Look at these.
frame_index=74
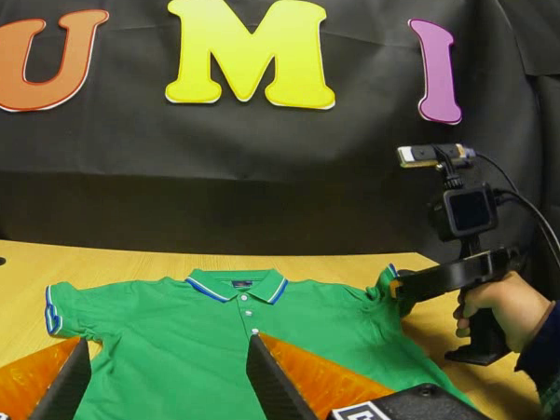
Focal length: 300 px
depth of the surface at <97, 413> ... 16 cm
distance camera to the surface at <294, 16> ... 52 cm
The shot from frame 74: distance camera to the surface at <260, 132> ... 56 cm
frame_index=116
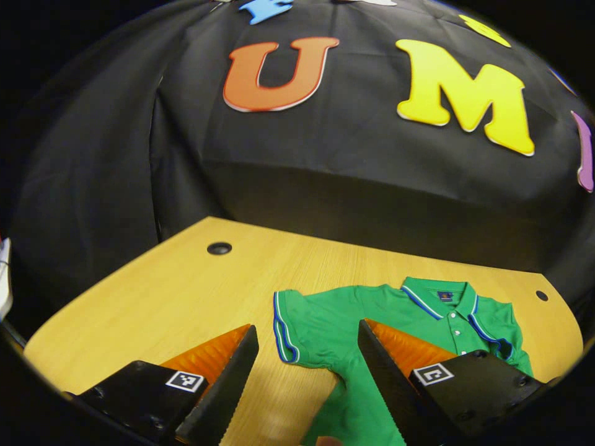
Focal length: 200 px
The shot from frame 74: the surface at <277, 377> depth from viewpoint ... 10 cm
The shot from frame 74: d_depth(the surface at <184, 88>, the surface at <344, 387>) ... 41 cm
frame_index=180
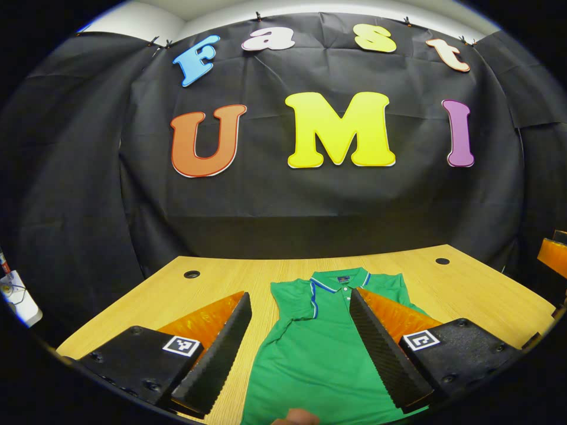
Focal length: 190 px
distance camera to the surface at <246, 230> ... 62 cm
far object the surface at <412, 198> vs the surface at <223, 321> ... the surface at <412, 198>
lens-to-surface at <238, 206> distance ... 61 cm
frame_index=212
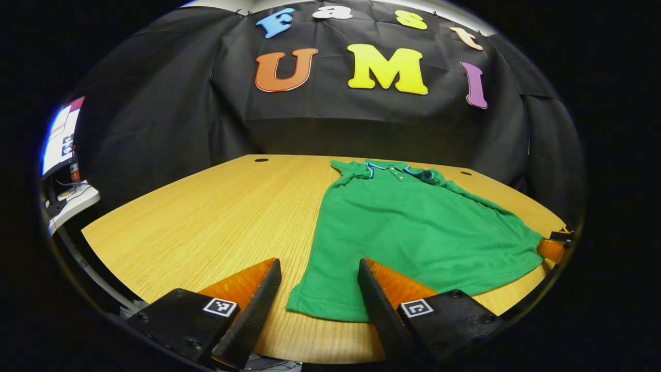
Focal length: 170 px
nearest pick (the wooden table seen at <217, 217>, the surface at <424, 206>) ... the wooden table seen at <217, 217>
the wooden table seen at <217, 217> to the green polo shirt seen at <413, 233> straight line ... 28 cm
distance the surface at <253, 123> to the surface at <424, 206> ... 75 cm
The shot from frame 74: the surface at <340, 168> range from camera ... 62 cm
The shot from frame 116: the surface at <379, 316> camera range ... 24 cm
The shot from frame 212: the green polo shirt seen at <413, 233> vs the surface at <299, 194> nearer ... the green polo shirt seen at <413, 233>
